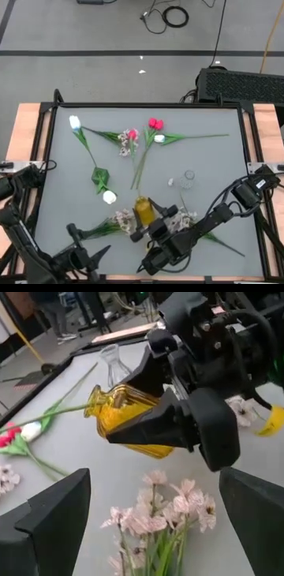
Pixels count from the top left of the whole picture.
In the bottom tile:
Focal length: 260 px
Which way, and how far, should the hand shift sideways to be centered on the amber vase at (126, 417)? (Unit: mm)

The horizontal offset in the image from the tool tip to the amber vase at (126, 417) is 14 millimetres to the left.

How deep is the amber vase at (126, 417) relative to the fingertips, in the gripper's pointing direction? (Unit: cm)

In the pointing direction, the distance still to close between the jaws and the amber vase at (126, 417) is 13.7 centimetres.

